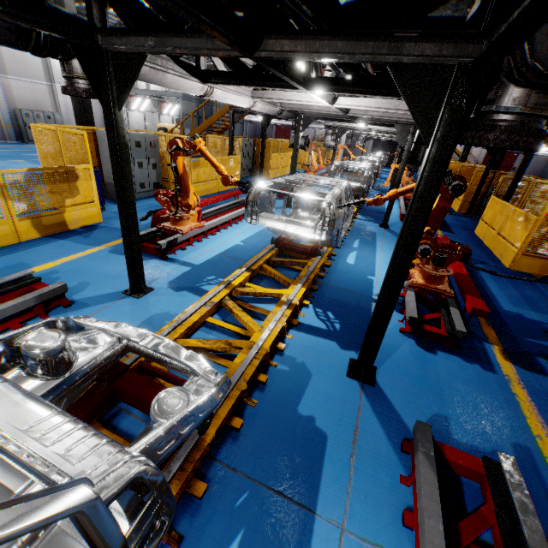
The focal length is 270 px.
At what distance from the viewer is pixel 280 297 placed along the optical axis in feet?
16.6

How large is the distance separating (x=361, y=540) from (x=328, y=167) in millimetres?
16217

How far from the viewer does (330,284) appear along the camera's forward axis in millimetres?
5867

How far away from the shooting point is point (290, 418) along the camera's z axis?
9.90 ft

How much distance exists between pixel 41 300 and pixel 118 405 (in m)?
2.17

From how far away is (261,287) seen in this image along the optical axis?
5.32 meters

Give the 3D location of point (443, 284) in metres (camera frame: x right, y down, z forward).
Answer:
(3.28, 0.21, 5.32)

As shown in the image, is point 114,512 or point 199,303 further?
point 199,303

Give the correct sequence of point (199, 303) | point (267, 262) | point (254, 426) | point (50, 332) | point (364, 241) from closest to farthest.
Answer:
point (50, 332), point (254, 426), point (199, 303), point (267, 262), point (364, 241)

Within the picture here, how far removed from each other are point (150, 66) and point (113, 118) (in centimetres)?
110

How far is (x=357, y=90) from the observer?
13.6 feet

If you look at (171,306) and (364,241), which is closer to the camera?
(171,306)

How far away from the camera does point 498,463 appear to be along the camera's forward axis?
2561 mm

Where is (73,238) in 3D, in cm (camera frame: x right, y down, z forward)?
(-477, -84, 651)

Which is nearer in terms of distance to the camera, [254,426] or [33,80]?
[254,426]

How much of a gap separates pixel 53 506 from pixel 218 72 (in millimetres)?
5760

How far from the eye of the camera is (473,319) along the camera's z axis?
525cm

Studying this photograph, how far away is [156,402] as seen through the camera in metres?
1.84

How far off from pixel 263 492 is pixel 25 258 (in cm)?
616

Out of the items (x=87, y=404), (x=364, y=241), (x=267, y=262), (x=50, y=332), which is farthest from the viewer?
(x=364, y=241)

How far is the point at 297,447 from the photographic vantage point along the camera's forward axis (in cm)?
275

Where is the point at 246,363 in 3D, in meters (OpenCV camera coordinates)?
(-0.34, 1.08, 3.30)

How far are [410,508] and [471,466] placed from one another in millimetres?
712
